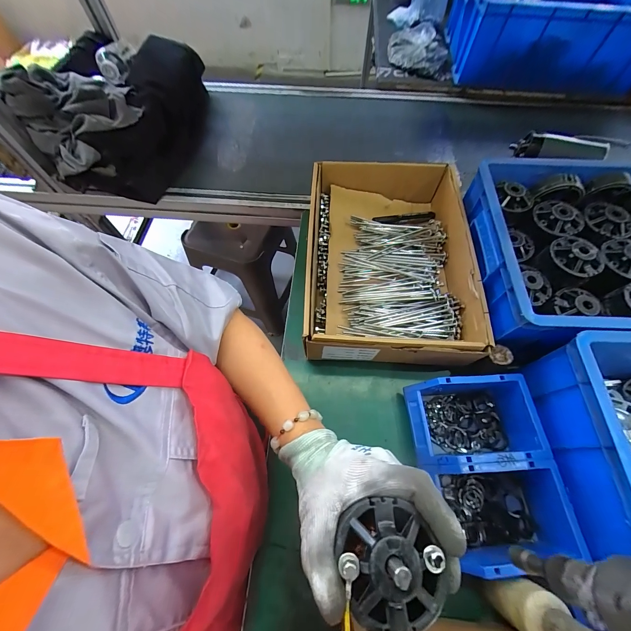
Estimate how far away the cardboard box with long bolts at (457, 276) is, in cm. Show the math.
Edge pixels: (397, 162), (397, 363)
Real size ≈ 35.4 cm
Size in the image = 363 - 162 = 201 px
Focal length ≈ 290 px
Distance from the camera = focal length * real size / size in the image = 290 * 35.4 / 201 = 51.1 cm
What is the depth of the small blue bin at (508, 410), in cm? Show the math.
Edge pixels: (410, 427), (543, 428)
Real size ≈ 18.7 cm
Size in the image = sqrt((543 - 410)^2 + (428 - 427)^2) = 133 px
Distance from the camera = focal length * real size / size in the image = 290 * 18.7 / 133 = 40.8 cm
